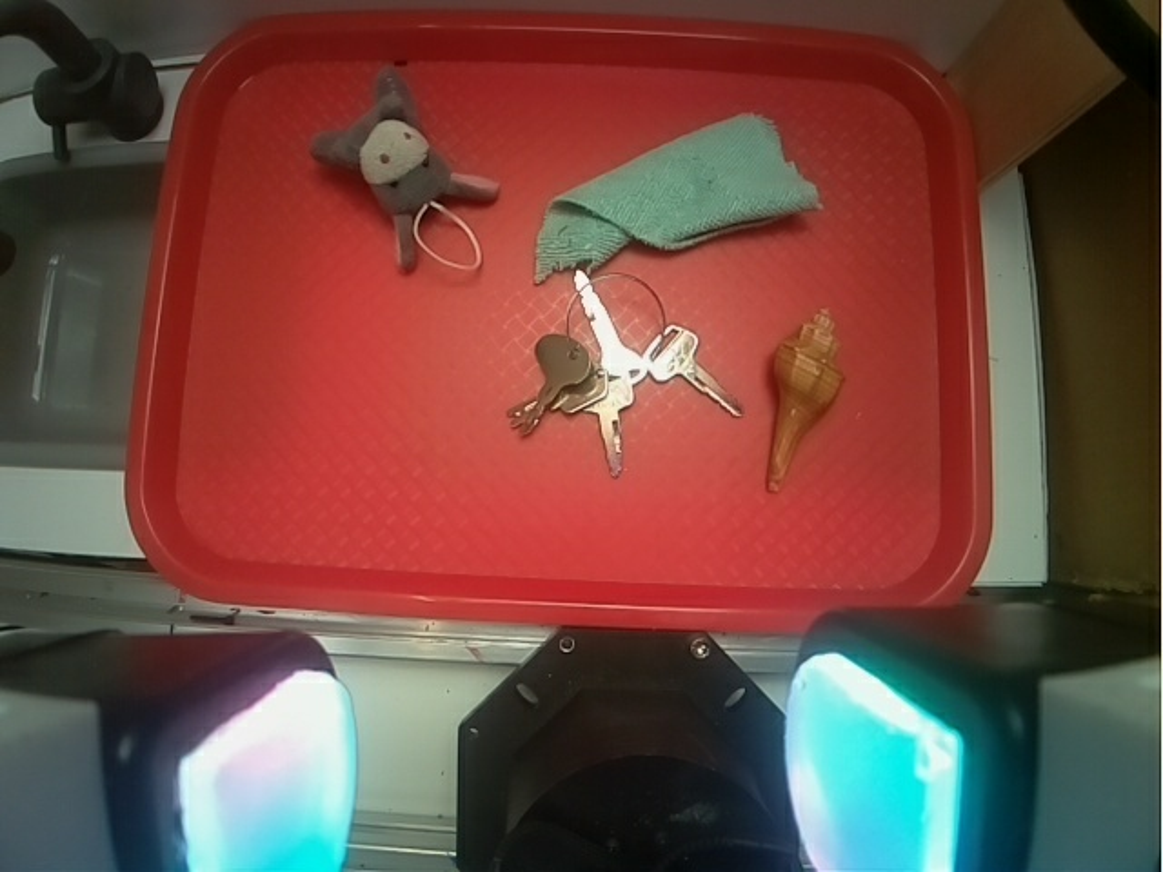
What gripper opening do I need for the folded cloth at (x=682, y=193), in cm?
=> ~5.5cm
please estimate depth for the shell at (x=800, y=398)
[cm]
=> ~28.7cm
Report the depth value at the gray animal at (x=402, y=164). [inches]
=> ~10.6in
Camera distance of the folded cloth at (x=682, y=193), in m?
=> ~0.301m
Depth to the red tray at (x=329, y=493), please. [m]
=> ~0.299m
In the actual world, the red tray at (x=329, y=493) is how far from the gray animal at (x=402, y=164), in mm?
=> ~161mm
